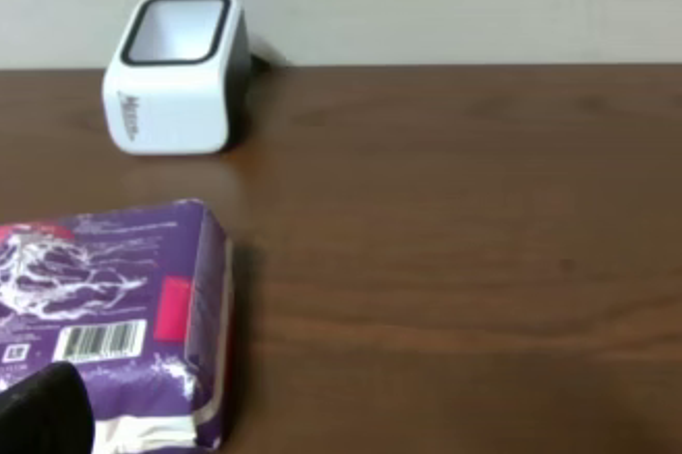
Measuring sideways from the purple pack located at (94, 291), which edge of the frame, left or right, could a ruler reach only in the longest distance? Right.
If I rotate the picture 270 degrees clockwise, is the gripper below or above the purple pack located at (94, 291)? Above.
